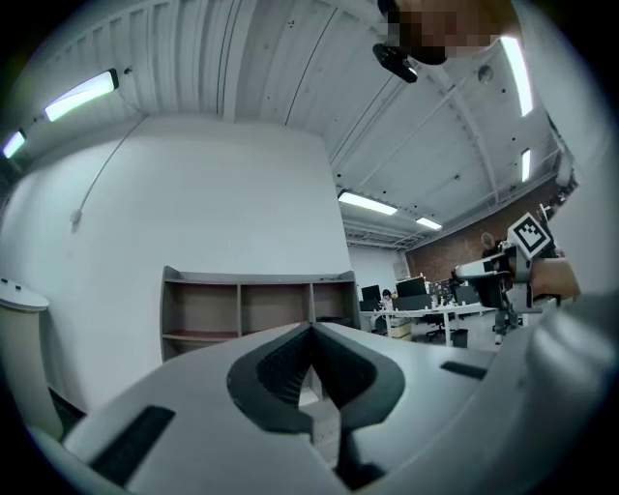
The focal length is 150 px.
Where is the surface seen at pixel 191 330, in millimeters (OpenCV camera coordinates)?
(-530, 368, 499)

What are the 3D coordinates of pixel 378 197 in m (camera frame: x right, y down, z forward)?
(1.463, -1.086, 2.860)

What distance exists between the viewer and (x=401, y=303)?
2.513m

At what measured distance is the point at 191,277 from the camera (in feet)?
1.884

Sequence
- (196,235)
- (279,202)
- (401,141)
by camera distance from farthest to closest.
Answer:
(401,141) → (279,202) → (196,235)

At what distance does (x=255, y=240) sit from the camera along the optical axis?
30.90 inches

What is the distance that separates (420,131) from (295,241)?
2287 mm

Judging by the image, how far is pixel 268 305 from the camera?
26.73 inches

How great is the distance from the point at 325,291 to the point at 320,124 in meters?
1.838

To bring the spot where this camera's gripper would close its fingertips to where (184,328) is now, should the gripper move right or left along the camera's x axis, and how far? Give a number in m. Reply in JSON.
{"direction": "left", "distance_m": 0.574}

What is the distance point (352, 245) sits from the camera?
478.4 centimetres

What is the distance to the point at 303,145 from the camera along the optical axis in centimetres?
130.5

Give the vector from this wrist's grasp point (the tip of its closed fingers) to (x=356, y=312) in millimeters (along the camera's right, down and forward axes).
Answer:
(239, 290, 612)

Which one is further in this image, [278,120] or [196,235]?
[278,120]

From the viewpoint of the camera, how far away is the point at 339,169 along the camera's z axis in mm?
2128

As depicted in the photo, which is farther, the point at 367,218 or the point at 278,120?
the point at 367,218

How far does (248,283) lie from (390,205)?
2.587m

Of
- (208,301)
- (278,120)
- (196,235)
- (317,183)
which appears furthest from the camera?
(278,120)

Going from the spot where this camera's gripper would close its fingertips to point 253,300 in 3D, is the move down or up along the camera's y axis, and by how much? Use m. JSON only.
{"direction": "down", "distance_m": 0.199}

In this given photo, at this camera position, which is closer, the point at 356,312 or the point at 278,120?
the point at 356,312

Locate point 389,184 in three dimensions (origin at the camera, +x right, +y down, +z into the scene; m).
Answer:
(1.511, -1.230, 2.459)

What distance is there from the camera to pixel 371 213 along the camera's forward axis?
3.338m

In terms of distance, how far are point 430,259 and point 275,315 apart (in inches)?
244.90

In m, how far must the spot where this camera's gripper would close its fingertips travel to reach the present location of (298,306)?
0.671

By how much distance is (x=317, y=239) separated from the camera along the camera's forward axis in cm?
93.9

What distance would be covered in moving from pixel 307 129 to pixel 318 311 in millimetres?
1936

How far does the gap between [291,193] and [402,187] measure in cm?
263.6
